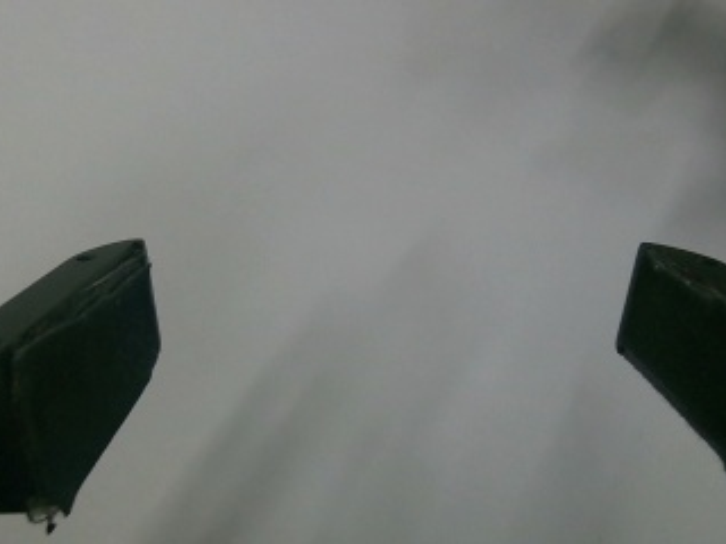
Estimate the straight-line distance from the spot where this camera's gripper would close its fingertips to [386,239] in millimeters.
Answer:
67

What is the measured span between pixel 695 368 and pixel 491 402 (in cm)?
8.2

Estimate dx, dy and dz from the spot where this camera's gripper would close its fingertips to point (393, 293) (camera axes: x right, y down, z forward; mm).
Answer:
(7, 12, 57)

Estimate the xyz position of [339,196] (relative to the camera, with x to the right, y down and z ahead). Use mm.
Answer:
(-9, -28, 180)

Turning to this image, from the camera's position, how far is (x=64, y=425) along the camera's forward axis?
66mm

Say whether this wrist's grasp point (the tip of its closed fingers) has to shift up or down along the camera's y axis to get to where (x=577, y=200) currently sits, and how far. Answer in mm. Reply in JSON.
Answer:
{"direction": "up", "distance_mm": 23}

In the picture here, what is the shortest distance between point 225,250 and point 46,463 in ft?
0.36

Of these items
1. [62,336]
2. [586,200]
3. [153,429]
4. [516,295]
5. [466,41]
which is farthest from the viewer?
[466,41]

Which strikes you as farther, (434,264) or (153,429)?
(434,264)

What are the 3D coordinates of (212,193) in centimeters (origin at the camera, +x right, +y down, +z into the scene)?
(-5.4, -2.8, 17.6)

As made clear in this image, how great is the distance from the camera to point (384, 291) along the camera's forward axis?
0.542 ft

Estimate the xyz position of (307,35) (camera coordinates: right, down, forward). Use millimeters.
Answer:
(-25, -105, 217)

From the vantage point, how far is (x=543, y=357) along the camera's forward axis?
0.16m

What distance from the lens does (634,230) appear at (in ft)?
0.61

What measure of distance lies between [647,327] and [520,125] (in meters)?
0.14

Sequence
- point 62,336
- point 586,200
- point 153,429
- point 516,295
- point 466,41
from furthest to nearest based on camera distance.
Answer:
point 466,41 → point 586,200 → point 516,295 → point 153,429 → point 62,336

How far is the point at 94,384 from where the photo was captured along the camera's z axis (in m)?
0.07

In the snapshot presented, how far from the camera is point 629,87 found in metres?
0.22

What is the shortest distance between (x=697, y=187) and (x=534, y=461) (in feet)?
0.44

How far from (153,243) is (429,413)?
10.6cm

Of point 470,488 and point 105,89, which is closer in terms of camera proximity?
point 470,488

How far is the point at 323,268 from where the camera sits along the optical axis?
0.17 metres

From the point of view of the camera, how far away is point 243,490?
13.4cm

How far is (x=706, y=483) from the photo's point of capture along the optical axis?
146 millimetres

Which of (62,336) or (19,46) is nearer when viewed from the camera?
(62,336)

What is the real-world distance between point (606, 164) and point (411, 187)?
8.2 cm

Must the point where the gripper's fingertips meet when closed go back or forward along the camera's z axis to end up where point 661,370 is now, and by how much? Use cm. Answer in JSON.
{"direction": "back", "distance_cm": 2.7}
